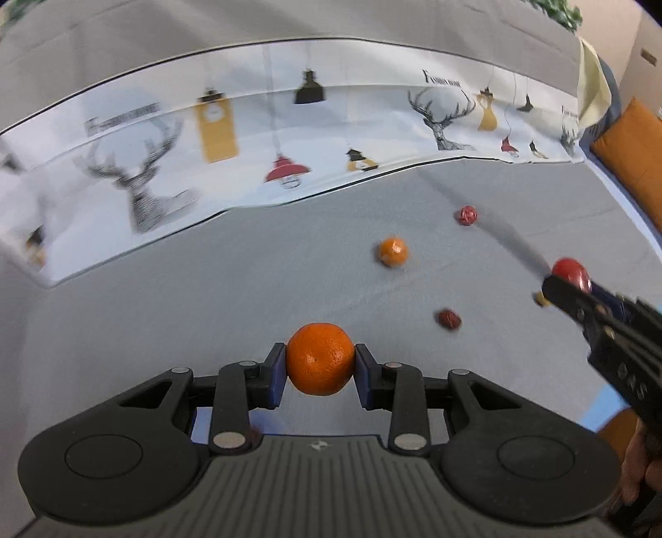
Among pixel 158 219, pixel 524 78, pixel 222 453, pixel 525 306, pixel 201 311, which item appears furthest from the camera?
pixel 524 78

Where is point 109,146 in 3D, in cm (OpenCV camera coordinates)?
(-34.8, -21.2, 38.1)

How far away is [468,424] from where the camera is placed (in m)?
0.063

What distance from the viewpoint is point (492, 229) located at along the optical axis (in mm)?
466

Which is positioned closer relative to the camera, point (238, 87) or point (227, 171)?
point (238, 87)

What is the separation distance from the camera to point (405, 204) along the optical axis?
48.6 cm

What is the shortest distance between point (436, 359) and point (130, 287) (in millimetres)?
405

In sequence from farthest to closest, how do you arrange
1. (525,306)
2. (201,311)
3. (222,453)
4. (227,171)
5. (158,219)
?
(227,171), (158,219), (525,306), (201,311), (222,453)

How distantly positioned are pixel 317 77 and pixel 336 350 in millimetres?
483

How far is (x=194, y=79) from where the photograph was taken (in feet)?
1.256

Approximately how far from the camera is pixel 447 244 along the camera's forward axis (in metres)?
0.445

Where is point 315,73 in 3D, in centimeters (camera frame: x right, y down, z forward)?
(-1.1, -34.1, 43.8)

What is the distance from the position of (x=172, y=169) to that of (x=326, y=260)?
0.994ft

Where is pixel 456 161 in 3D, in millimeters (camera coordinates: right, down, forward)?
(277, -238, 562)

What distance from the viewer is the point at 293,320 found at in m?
0.357

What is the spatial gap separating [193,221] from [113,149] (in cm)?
19.9

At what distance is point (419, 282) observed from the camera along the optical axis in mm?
403

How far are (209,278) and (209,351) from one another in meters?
0.101

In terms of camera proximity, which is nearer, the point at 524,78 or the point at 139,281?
the point at 139,281

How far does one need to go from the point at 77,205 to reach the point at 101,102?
0.568 ft

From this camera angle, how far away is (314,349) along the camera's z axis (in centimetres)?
13.0

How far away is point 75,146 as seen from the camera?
0.341 m
